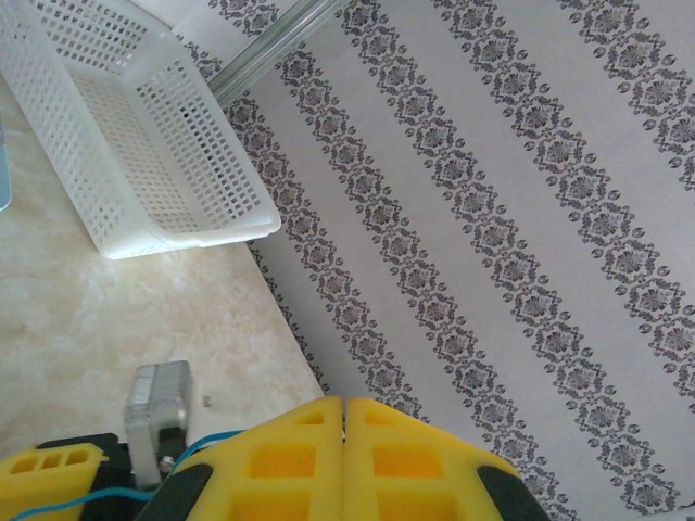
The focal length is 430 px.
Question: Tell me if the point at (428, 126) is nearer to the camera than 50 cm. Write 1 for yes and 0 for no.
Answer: 0

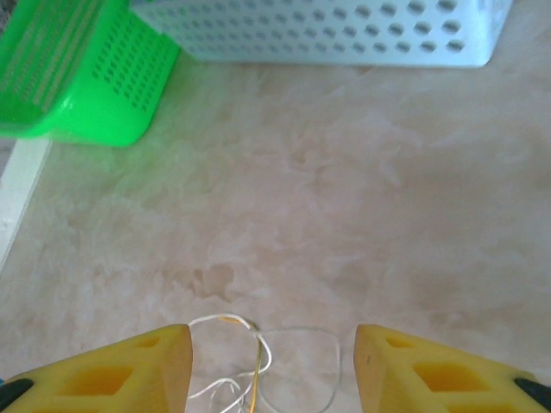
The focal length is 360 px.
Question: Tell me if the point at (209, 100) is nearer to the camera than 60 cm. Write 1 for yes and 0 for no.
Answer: 1

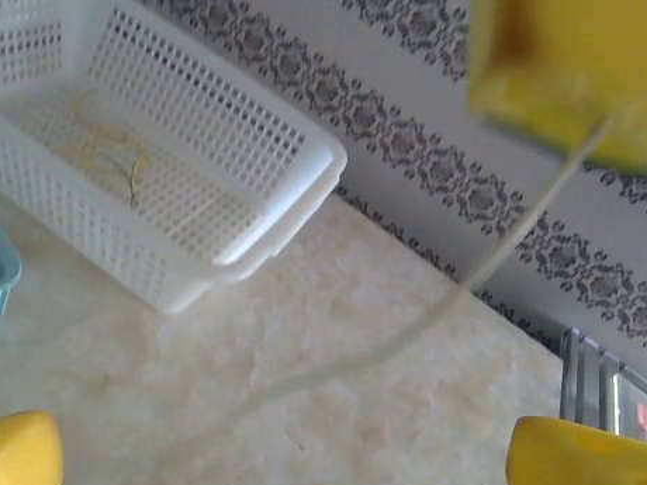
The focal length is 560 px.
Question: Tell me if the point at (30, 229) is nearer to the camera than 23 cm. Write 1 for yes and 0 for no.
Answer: 0

